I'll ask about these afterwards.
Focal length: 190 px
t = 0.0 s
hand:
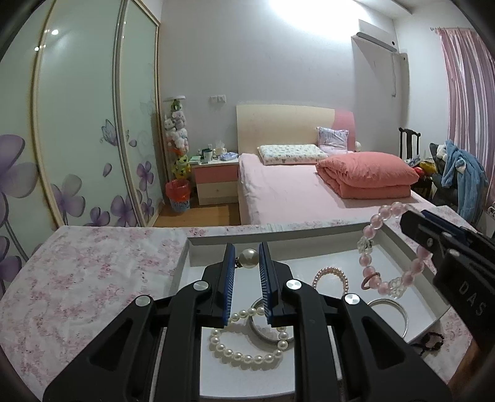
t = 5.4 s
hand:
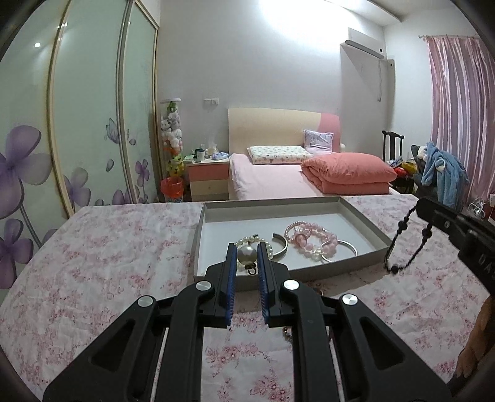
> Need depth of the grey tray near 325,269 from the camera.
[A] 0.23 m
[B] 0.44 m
[A] 0.23 m
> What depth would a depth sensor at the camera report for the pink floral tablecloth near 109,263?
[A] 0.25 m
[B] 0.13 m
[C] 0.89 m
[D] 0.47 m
[A] 0.25 m
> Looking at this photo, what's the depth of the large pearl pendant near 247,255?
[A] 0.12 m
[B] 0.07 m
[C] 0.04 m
[A] 0.12 m
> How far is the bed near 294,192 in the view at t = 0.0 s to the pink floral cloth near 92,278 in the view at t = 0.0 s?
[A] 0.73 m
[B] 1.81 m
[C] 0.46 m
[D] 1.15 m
[D] 1.15 m
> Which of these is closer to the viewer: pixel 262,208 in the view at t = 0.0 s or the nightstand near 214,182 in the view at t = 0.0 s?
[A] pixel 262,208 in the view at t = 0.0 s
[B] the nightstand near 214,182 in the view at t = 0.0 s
[A] pixel 262,208 in the view at t = 0.0 s
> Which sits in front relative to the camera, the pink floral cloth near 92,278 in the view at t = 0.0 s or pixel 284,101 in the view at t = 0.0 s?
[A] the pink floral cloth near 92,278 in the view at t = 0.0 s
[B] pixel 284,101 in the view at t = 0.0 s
[A] the pink floral cloth near 92,278 in the view at t = 0.0 s
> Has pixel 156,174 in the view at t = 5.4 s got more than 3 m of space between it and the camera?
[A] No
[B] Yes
[A] No
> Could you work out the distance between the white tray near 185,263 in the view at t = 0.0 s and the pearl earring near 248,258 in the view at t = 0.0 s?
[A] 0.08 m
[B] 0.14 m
[B] 0.14 m
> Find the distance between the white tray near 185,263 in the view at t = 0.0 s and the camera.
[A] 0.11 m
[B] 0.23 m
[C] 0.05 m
[B] 0.23 m
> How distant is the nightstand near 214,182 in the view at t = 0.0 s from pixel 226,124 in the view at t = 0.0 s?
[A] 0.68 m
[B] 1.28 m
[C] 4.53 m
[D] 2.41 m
[A] 0.68 m
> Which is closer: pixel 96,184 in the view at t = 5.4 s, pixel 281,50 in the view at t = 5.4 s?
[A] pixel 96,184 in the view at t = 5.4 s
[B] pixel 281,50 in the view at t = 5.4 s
[A] pixel 96,184 in the view at t = 5.4 s
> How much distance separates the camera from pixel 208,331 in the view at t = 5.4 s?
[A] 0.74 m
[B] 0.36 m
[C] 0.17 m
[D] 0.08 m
[C] 0.17 m
